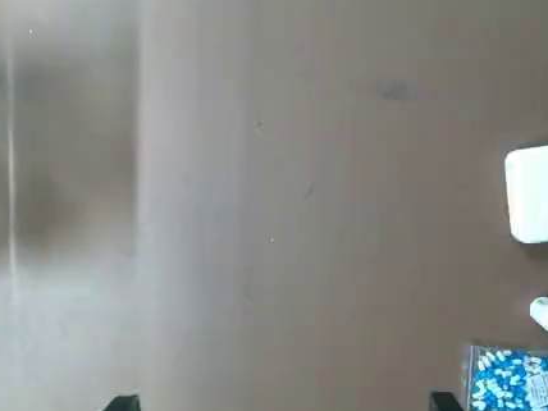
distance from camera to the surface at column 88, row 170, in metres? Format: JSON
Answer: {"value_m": 0.64}
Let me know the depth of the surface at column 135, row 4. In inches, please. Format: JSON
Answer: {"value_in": 24}
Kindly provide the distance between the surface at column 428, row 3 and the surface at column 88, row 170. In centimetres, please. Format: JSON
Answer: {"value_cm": 45}
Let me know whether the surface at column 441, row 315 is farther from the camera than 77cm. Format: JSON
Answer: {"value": false}
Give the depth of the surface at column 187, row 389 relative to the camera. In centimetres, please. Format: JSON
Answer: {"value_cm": 64}
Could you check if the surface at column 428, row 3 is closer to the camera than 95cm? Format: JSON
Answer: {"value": true}
